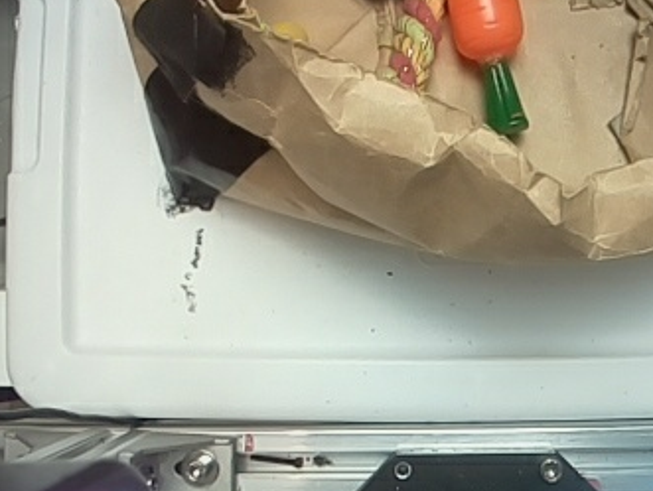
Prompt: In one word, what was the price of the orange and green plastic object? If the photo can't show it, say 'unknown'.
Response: Unknown

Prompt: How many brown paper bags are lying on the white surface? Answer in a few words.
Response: One paper bag

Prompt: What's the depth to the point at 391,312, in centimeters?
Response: 25.6

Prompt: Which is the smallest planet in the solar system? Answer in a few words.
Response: It is Mercury

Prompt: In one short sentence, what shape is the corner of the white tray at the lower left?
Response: The corner is rounded.

